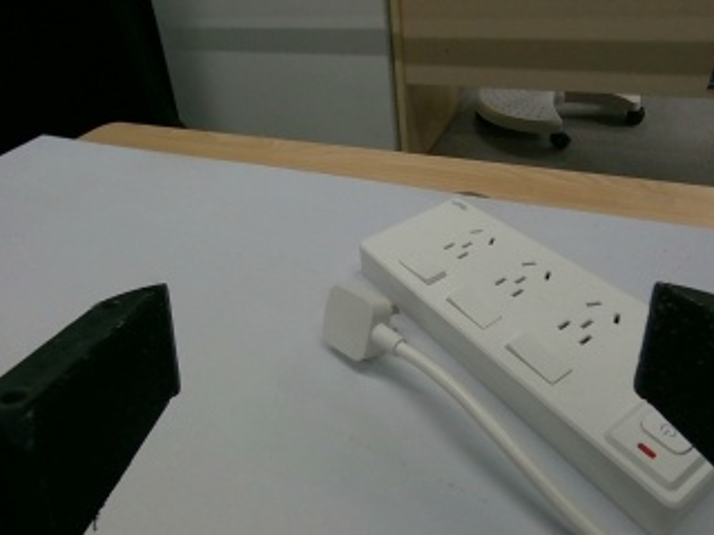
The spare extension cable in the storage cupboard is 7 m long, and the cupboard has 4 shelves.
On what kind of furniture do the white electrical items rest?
On a table
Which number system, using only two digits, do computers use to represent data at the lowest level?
The binary system
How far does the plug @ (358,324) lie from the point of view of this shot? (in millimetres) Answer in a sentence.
The depth is 258 mm.
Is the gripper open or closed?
The gripper is open.
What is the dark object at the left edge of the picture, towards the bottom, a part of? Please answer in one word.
Gripper
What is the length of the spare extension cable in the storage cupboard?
The spare extension cable is 7 m long.
